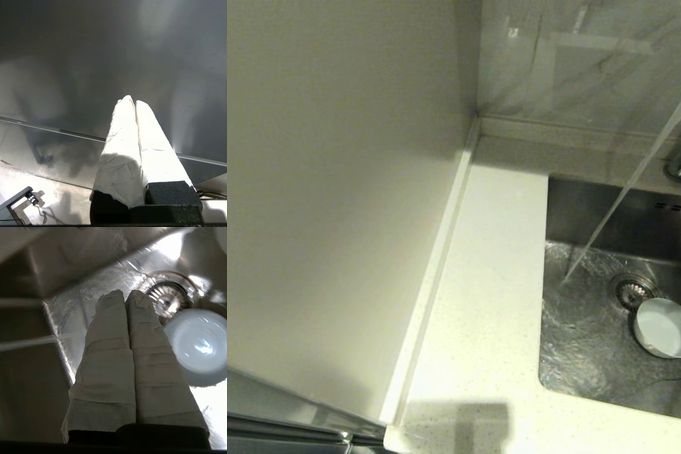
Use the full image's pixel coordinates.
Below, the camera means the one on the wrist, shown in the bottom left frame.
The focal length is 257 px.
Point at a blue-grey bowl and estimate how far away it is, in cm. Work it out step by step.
Location: (201, 344)
Edge pixels: (190, 308), (223, 380)
Size in pixels = sqrt((223 - 190)**2 + (380 - 308)**2) = 79 px
True size ~ 13.4 cm
Distance = focal length * true size / size in pixels = 257 * 13.4 / 79 = 43.6 cm
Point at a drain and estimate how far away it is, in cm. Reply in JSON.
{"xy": [170, 292], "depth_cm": 45.4}
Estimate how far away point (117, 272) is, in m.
0.489
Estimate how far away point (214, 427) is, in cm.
44.0
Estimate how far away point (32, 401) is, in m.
0.437
